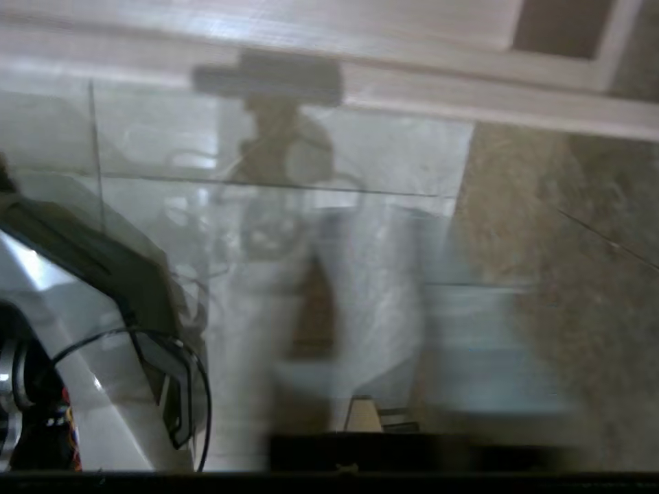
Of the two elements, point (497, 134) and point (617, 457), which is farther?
point (497, 134)

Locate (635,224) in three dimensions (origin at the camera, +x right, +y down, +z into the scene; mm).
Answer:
(288, -21, 403)

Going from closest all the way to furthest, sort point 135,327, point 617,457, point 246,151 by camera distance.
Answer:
point 617,457
point 135,327
point 246,151

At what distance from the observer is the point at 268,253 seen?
0.738 m

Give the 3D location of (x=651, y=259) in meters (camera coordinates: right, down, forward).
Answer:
(0.290, 0.011, 0.384)

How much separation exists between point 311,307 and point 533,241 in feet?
1.303

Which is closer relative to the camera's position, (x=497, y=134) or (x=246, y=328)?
(x=497, y=134)

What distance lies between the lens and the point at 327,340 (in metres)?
0.831

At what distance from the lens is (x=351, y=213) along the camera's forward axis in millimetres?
721

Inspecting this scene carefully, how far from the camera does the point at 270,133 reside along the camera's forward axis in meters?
0.649

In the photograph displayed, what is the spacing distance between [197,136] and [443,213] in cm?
41.4

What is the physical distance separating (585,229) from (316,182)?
381 millimetres

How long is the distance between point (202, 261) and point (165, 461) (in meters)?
0.297

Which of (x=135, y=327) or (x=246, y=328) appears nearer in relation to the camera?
(x=135, y=327)

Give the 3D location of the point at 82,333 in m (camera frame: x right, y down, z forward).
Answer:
(-0.271, 0.095, 0.483)

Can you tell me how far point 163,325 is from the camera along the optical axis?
585 mm

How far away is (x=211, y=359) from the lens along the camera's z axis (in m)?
0.802

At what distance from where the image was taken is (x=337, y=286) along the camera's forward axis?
78.4 cm

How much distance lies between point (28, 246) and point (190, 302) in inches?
13.02

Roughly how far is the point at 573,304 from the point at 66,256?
0.559 m

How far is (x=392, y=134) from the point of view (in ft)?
2.211

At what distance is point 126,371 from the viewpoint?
1.745 ft

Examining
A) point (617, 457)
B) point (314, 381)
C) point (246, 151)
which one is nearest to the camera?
point (617, 457)
